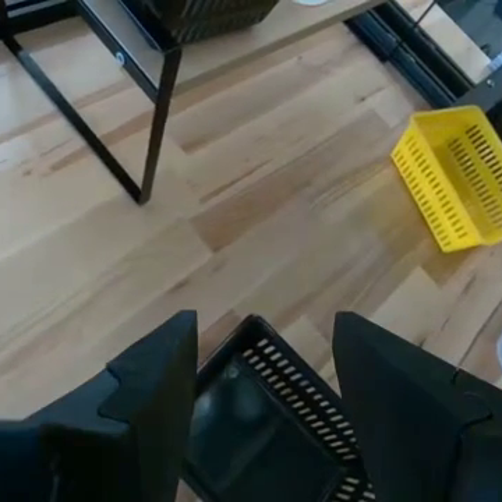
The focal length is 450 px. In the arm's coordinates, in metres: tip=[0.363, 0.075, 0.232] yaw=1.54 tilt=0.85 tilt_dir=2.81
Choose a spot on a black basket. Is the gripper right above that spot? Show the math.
Black basket: at (265, 405)
Where the gripper would land: (136, 426)
Error right in the picture ≈ 0.097 m
Error up in the picture ≈ 0.019 m
Picture right, in the arm's axes = (cos(yaw), sin(yaw)) = (cos(1.54), sin(1.54)) = (0.031, 1.000)
Picture up, in the arm's axes = (-sin(yaw), cos(yaw)) = (-1.000, 0.031)
Move = error right × picture right + error up × picture up = 0.097 × (0.031, 1.000) + 0.019 × (-1.000, 0.031) = (-0.016, 0.098) m
Goal = tip + move = (0.363, 0.075) + (-0.016, 0.098) = (0.347, 0.173) m
Length of the move = √((-0.016)² + 0.098²) = 0.099 m
Lined up (within 0.02 m)? 0.099 ≥ 0.02, so no
